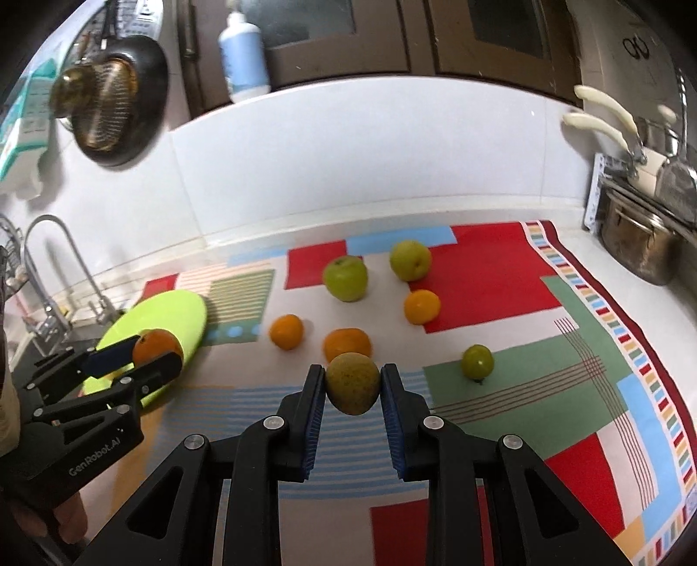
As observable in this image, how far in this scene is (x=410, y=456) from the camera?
0.207 feet

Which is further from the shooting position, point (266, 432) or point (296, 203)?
point (296, 203)

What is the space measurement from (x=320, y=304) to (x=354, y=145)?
0.721ft

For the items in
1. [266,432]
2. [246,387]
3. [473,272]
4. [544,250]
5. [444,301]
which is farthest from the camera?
[544,250]

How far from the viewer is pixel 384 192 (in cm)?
36.8

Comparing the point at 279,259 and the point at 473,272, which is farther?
the point at 279,259

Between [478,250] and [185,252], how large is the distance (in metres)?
0.463

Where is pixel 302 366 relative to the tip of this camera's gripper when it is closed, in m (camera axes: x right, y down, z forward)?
(-0.047, 0.024, 0.108)

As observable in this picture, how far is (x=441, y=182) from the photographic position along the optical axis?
0.360 m

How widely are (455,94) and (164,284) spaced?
1.784 feet

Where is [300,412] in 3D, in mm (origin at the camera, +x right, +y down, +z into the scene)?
(-16, 35, 79)

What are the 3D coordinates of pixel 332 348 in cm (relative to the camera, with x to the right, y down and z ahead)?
(-1.6, 3.9, 21.2)

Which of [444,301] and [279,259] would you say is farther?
[279,259]

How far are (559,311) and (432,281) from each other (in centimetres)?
16.1

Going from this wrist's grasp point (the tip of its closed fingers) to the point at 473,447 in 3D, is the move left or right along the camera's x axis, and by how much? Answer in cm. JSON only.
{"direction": "right", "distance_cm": 3.4}

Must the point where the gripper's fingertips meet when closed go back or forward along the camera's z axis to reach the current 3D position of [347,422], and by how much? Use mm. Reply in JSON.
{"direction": "forward", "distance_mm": 59}

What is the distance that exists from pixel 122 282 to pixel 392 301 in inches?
20.83

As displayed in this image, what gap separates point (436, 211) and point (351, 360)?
0.331 m

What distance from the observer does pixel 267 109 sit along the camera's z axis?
27.8 centimetres

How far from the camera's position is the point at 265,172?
335mm

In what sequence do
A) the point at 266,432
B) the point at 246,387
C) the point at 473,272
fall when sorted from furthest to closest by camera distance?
1. the point at 473,272
2. the point at 246,387
3. the point at 266,432

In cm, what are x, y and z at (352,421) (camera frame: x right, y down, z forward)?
(0.0, 9.2, 18.9)

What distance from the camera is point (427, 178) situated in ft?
1.169

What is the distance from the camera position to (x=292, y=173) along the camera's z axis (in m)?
0.341

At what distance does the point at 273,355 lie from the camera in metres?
0.251

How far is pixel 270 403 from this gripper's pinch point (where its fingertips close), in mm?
119

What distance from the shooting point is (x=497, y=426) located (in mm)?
164
